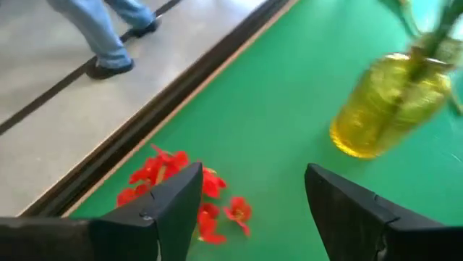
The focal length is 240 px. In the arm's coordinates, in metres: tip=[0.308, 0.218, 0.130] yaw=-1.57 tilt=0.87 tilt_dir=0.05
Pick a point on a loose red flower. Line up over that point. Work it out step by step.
Loose red flower: pixel (238, 210)
Going straight down, the gripper lands at: (252, 223)
Error right in the picture ≈ -0.014 m
Error up in the picture ≈ 0.012 m
Picture right, in the arm's axes = (cos(yaw), sin(yaw)) = (cos(-1.57), sin(-1.57)) = (0.001, -1.000)
Picture up, in the arm's axes = (-sin(yaw), cos(yaw)) = (1.000, 0.001)
Move = error right · picture right + error up · picture up = -0.014 · (0.001, -1.000) + 0.012 · (1.000, 0.001) = (0.012, 0.014) m
New position = tip + move = (0.308, 0.218) + (0.012, 0.014) = (0.320, 0.232) m
Length of the move = √(0.012² + 0.014²) = 0.018 m
Already lined up (within 0.02 m)? 0.018 < 0.02, so yes
